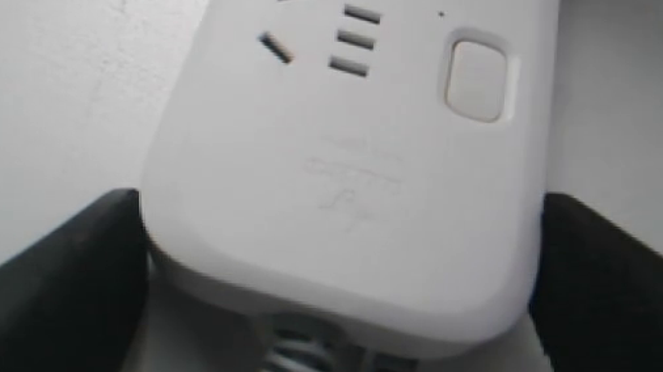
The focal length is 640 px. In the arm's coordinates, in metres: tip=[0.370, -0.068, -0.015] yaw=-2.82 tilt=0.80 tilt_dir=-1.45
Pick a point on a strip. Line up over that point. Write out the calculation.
Strip: at (364, 127)
Spot straight below the gripper: (344, 268)
Error right in the picture ~ -0.002 m
Error up in the picture ~ 0.019 m
Picture right, in the arm's axes = (cos(yaw), sin(yaw)) = (cos(-2.82), sin(-2.82)) = (-0.949, -0.316)
Picture up, in the arm's axes = (-sin(yaw), cos(yaw)) = (0.316, -0.949)
Move = error right * picture right + error up * picture up = -0.002 * (-0.949, -0.316) + 0.019 * (0.316, -0.949) = (0.008, -0.017) m
New position = tip + move = (0.370, -0.068) + (0.008, -0.017) = (0.378, -0.085) m
Length of the move = sqrt(0.008**2 + (-0.017)**2) = 0.019 m
Lined up before moving (within 0.02 m)? 0.019 < 0.02, so yes
